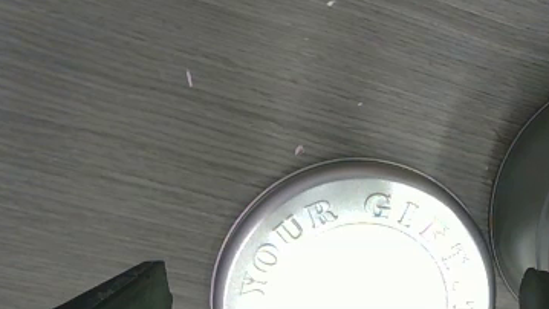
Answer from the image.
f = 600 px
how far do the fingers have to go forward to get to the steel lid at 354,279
0.066 meters.
